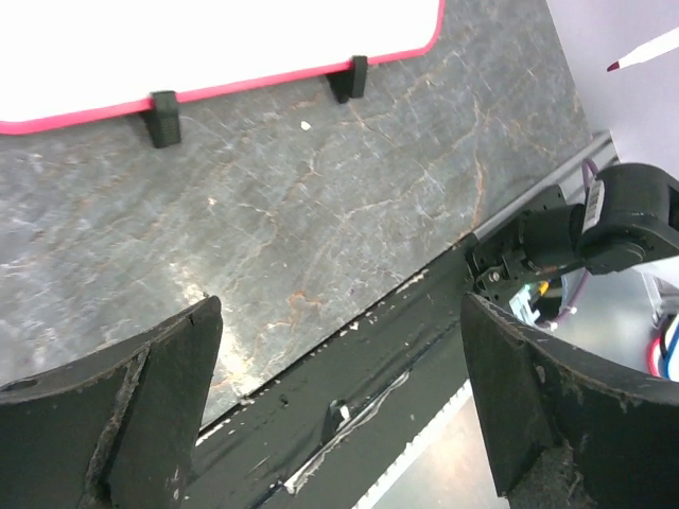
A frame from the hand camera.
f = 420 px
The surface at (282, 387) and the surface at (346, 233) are 13 cm apart.
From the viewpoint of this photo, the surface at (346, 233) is 33 cm away.
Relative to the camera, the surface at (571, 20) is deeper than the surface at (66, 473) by 52 cm.
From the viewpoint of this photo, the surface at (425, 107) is 40 cm away.
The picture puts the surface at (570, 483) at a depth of 8 cm.
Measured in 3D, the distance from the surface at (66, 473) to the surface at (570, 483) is 9 cm.
